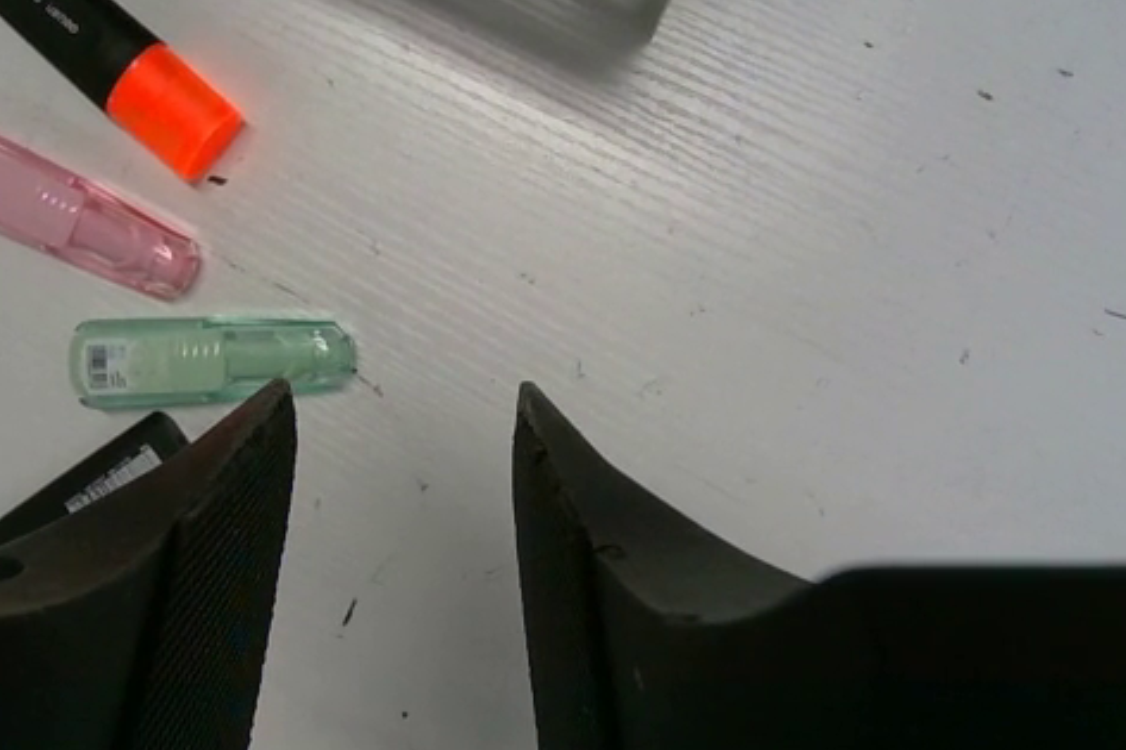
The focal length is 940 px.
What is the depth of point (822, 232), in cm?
26.7
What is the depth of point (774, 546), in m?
0.27
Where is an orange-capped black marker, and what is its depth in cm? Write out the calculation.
Position in the image: (124, 70)
Endpoints: (63, 70), (118, 5)
Size in pixels = √((118 − 63)² + (70 − 5)²) = 85 px
Actual size ≈ 2.5 cm
Distance from the camera = focal length × actual size ÷ size in pixels = 940 × 2.5 ÷ 85 = 27.6 cm
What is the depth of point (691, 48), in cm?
26.8
